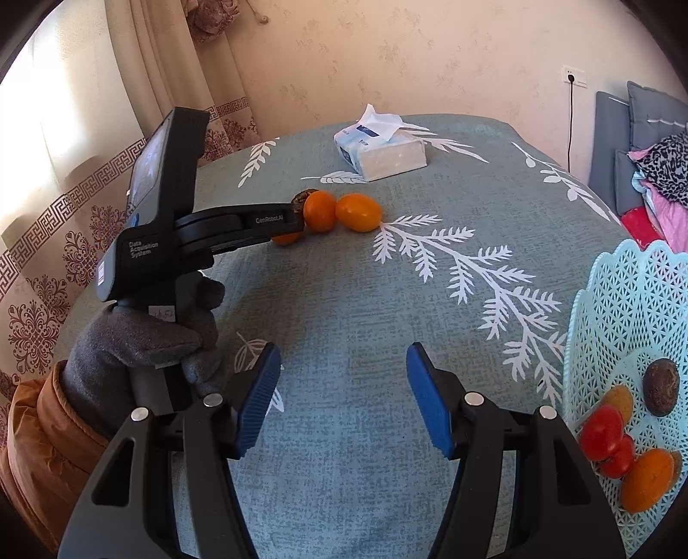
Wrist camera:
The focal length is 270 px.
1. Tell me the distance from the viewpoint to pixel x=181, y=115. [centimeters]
~11.9 centimeters
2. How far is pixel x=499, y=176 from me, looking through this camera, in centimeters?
~27.4 centimeters
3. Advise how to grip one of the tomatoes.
Close the fingers gently around its sides and use only light force, so the soft skin isn't bruised or split.
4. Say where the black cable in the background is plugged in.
It is plugged into the outlet on the wall.
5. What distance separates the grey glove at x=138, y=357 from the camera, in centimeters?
~10.0 centimeters
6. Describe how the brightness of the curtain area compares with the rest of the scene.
The curtain at the upper left is very bright and washed out, while the rest of the scene is more evenly lit.
